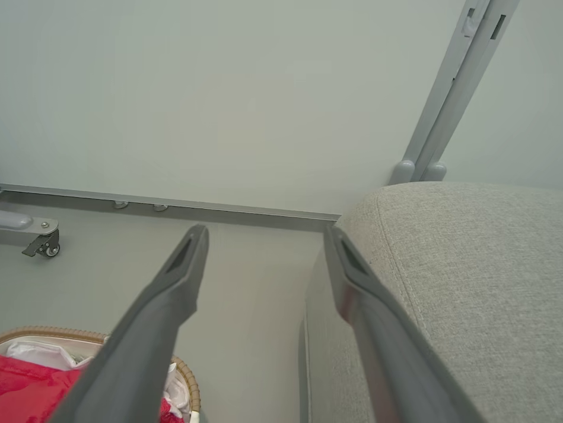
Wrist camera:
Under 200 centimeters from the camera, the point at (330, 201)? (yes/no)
yes
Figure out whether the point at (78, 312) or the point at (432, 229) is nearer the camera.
the point at (432, 229)
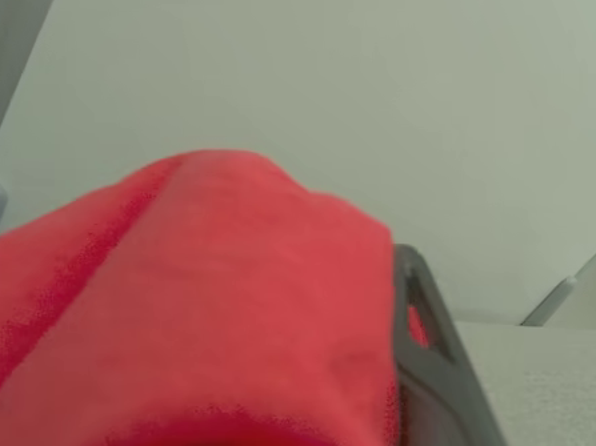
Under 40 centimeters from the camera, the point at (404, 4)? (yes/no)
no
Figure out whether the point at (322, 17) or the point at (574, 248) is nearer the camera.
the point at (322, 17)
